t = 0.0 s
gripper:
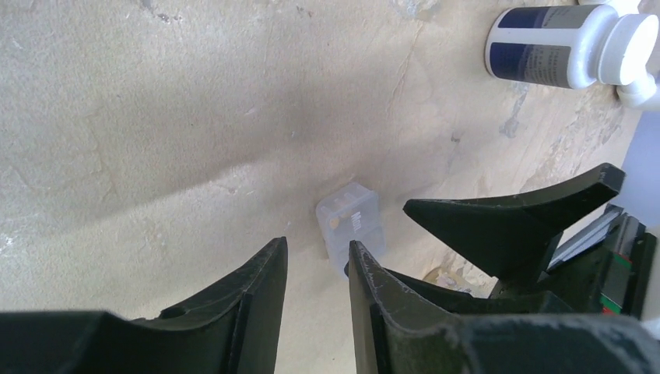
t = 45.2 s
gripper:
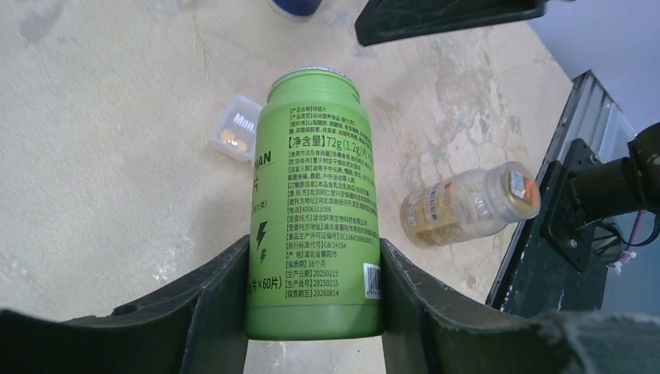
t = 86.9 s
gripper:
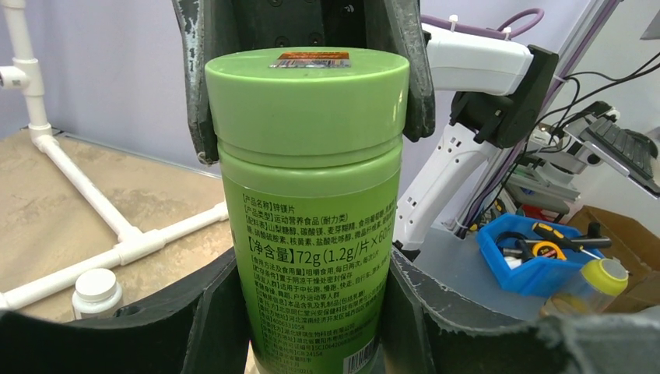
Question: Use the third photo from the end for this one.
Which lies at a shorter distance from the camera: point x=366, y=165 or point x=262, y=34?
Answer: Point x=262, y=34 is in front.

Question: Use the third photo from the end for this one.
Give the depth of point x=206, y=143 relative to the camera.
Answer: Estimated at 16.6 centimetres.

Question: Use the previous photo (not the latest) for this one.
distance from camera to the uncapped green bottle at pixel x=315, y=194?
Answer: It's 11.3 centimetres away.

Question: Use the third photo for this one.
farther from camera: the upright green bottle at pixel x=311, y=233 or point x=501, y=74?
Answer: I'd go with point x=501, y=74.

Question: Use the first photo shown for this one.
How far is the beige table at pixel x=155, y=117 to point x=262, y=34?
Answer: My estimate is 6.3 centimetres.

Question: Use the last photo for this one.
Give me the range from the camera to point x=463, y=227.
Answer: About 83.9 centimetres.

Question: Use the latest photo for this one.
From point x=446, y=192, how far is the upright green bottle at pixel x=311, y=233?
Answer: They're about 43.3 centimetres apart.

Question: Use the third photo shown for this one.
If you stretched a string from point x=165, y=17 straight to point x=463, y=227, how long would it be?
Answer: Estimated: 80.4 centimetres.

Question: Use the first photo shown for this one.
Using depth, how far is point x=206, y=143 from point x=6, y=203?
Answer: roughly 8.0 centimetres

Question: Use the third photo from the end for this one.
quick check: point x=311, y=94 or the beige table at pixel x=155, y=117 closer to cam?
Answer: It looks like the beige table at pixel x=155, y=117 is nearer.

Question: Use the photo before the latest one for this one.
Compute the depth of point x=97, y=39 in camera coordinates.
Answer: About 21.2 centimetres.

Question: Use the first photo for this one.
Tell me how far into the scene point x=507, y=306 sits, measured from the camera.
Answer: 13.1 centimetres or so.

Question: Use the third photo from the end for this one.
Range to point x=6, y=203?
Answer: Looks like 13.2 centimetres.

